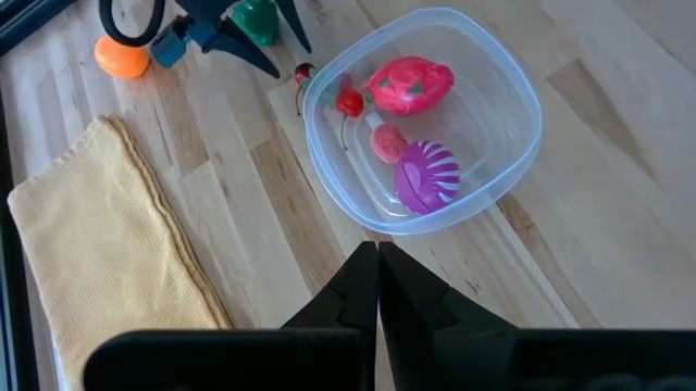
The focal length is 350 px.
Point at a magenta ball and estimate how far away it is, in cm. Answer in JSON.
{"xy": [426, 175], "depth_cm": 26.0}
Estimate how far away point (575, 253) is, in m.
0.242
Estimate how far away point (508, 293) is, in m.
0.248
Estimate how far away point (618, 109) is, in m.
0.253
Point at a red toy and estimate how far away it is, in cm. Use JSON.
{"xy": [411, 82], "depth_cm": 27.4}
